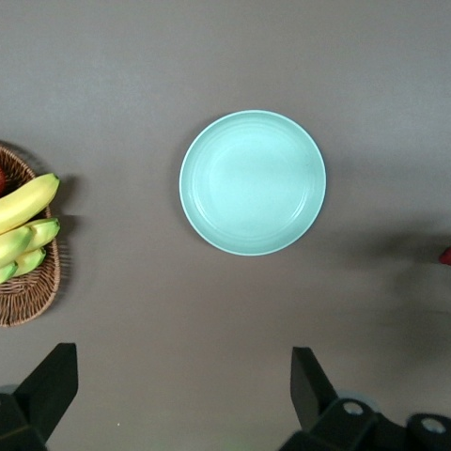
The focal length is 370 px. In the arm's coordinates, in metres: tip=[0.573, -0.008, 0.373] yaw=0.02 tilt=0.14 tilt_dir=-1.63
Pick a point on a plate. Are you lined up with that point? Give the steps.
Plate: pixel (254, 171)
Going straight down, the gripper lands at: (203, 215)
Gap right in the image ≈ 0.071 m
Gap up in the image ≈ 0.062 m
Image right, in the arm's axes = (cos(yaw), sin(yaw)) = (cos(0.02), sin(0.02)) = (1.000, 0.020)
Image up, in the arm's axes = (-sin(yaw), cos(yaw)) = (-0.020, 1.000)
Move = gap right × image right + gap up × image up = 0.071 × (1.000, 0.020) + 0.062 × (-0.020, 1.000) = (0.070, 0.063) m
Goal = tip + move = (0.573, -0.008) + (0.070, 0.063) = (0.643, 0.055) m
Distance to move = √(0.070² + 0.063²) = 0.094 m
Lined up (within 0.02 m)? 0.094 ≥ 0.02, so no
